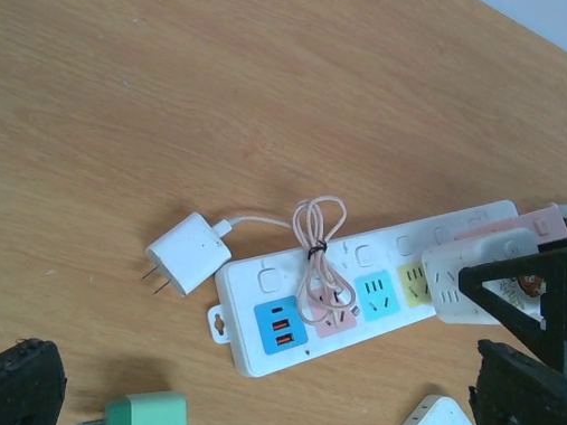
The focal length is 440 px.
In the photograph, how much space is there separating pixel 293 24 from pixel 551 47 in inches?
15.08

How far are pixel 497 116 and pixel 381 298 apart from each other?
291 millimetres

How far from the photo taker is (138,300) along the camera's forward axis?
296 mm

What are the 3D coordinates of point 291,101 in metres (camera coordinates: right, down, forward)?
(0.007, -0.100, 0.395)

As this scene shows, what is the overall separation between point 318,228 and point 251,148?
92 mm

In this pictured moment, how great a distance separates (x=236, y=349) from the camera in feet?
0.978

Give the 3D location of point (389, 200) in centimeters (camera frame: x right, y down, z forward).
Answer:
(9.7, -1.1, 40.8)

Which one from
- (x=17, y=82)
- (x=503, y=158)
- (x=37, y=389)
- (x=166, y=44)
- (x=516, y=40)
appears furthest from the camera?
(x=516, y=40)

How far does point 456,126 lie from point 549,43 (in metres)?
0.241

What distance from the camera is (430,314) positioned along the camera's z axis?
0.355 meters

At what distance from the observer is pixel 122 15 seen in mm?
351

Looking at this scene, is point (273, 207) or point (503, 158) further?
point (503, 158)

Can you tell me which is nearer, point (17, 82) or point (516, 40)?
point (17, 82)

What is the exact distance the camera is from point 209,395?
298mm

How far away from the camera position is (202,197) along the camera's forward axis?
0.336m

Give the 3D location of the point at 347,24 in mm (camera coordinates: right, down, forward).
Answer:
(65, -193, 450)

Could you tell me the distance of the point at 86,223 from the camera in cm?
29.6

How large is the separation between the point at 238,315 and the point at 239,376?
0.167 ft

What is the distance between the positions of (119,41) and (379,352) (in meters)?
0.328

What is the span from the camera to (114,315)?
28.7cm

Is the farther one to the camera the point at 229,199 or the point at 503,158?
the point at 503,158

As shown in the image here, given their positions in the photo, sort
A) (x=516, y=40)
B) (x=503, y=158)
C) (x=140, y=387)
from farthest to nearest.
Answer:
1. (x=516, y=40)
2. (x=503, y=158)
3. (x=140, y=387)

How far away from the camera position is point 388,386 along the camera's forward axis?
355 millimetres
